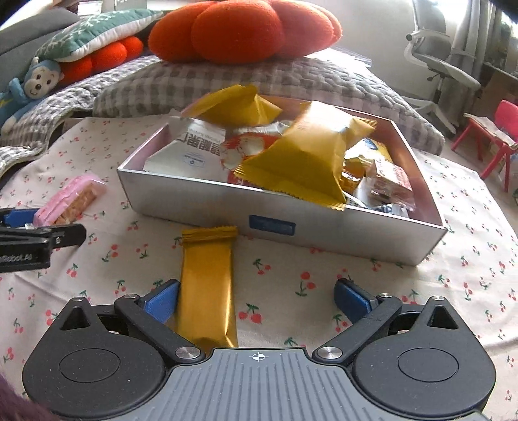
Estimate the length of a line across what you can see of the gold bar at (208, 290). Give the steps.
Physical size: about 3.1 cm
Edges: (180, 290), (233, 290)
Size in pixels = 233 - 180 = 53 px
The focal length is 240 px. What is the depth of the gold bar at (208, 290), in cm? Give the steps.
Distance from the camera = focal length * physical size / size in pixels = 240 * 3.1 / 53 = 14.0 cm
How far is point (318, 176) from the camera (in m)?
0.140
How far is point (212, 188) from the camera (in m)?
0.153
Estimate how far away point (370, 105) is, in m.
0.303
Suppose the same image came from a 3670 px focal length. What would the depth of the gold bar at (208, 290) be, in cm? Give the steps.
Distance from the camera = focal length * physical size / size in pixels = 3670 * 3.1 / 53 = 214.7 cm
